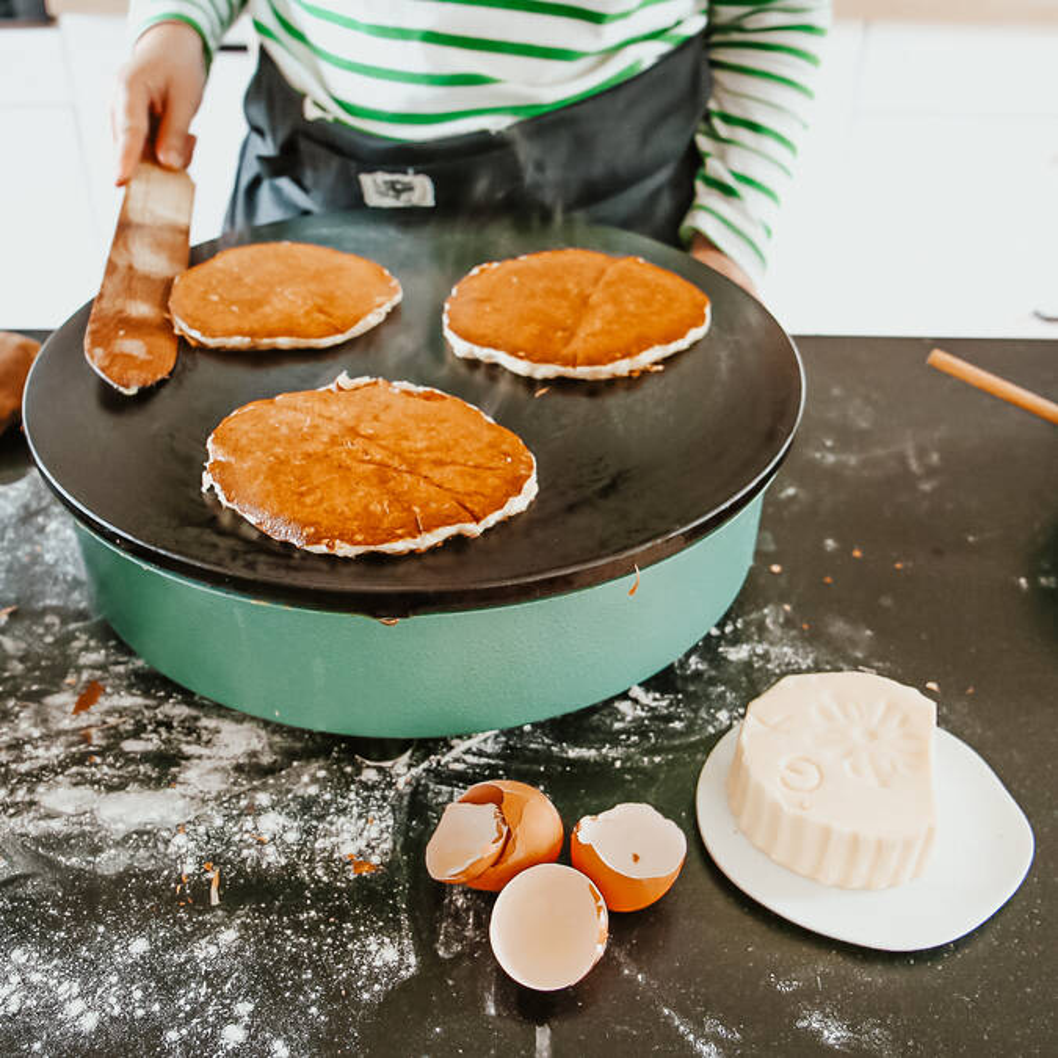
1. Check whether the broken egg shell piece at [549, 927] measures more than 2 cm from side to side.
Yes.
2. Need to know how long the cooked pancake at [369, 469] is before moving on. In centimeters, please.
15.1
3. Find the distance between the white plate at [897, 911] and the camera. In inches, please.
23.4
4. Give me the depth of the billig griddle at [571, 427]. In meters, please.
0.712
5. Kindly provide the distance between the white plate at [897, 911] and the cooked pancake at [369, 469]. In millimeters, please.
299
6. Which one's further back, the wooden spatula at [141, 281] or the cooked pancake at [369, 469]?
wooden spatula
